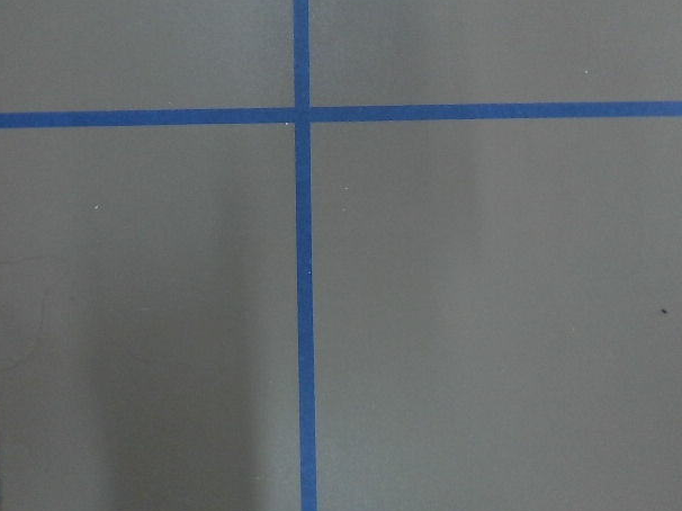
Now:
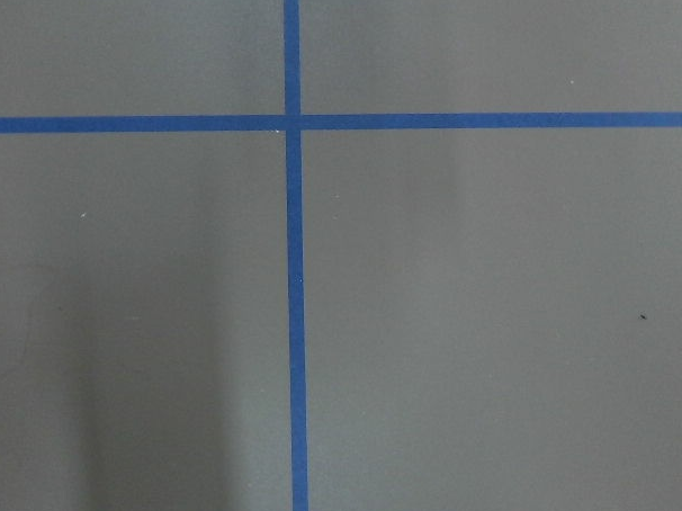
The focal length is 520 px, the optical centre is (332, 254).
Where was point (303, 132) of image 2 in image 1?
[312, 124]
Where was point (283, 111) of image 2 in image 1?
[292, 104]
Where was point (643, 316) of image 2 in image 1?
[663, 311]
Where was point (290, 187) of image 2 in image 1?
[300, 179]
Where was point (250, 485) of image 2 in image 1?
[258, 479]
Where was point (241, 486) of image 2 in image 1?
[249, 480]
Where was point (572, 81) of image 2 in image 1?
[585, 71]
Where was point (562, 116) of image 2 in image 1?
[575, 106]
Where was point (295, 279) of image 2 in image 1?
[304, 271]
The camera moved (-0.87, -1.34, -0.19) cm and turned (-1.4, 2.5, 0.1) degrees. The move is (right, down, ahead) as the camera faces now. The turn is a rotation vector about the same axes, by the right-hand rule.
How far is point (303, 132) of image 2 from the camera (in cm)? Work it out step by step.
Match in image 1: (312, 124)
Lens distortion: small
Corrected for the turn = (312, 124) rotated by (1.4, -2.5, -0.1) degrees = (289, 110)
Shift in y = 110 - 132 = -22 px
Pixels from centre = 110 - 254 = -144 px
Depth = (focal length · move down - pixels from centre · move ahead) / shift = (520 · (-1.34) - (-144) · (-0.19)) / (-22) = (-696.8 - 27.36) / (-22) = -724.16 / (-22) = 32.9 cm
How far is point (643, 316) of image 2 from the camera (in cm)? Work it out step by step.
Match in image 1: (663, 311)
Lens distortion: small
Corrected for the turn = (663, 311) rotated by (1.4, -2.5, -0.1) degrees = (631, 296)
Shift in y = 296 - 316 = -20 px
Pixels from centre = 296 - 254 = 42 px
Depth = (focal length · move down - pixels from centre · move ahead) / shift = (520 · (-1.34) - 42 · (-0.19)) / (-20) = (-696.8 - (-7.98)) / (-20) = -688.82 / (-20) = 34.4 cm
